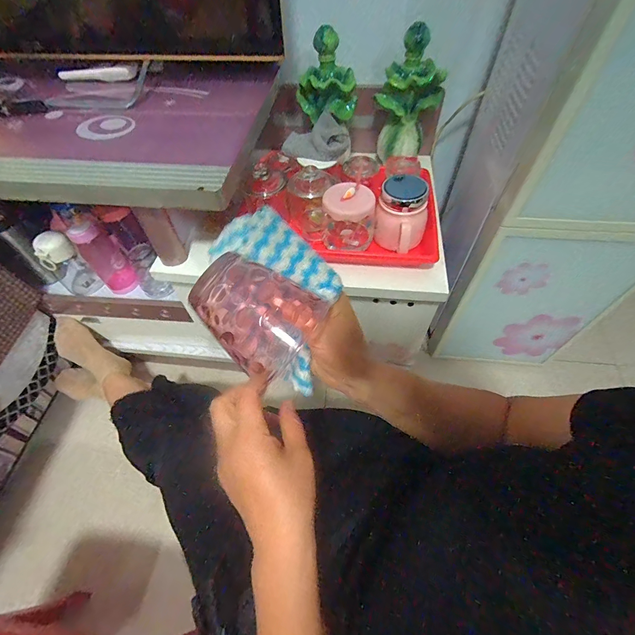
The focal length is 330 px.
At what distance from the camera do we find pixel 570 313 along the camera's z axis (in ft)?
2.33

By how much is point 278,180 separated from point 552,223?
46.6 cm

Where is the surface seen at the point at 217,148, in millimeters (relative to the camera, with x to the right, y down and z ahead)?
(-217, -368, 709)

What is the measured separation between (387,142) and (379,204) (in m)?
0.27

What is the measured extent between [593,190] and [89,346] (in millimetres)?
1074

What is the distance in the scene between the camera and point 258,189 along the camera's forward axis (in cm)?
59.2

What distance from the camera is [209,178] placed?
1.495 feet

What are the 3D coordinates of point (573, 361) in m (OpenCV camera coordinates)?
(0.745, 0.128, 0.948)

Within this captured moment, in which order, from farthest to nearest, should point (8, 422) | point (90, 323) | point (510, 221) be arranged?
point (90, 323) → point (8, 422) → point (510, 221)

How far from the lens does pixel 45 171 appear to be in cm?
47.2

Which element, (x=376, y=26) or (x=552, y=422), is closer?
(x=552, y=422)

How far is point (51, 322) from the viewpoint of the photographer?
80.6 centimetres

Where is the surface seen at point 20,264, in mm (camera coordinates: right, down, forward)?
(-651, -116, 713)

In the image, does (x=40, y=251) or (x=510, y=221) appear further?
(x=40, y=251)

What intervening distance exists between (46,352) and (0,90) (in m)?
0.58

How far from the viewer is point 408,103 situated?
0.68 meters

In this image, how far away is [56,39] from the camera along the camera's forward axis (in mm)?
652

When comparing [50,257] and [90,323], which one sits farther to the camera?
[90,323]

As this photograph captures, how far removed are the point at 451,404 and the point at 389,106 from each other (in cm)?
61.8

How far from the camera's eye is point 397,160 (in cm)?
62.6

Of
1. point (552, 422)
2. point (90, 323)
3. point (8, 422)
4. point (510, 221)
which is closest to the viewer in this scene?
point (552, 422)

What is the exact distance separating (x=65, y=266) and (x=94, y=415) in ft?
1.30

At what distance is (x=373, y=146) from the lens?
0.84m
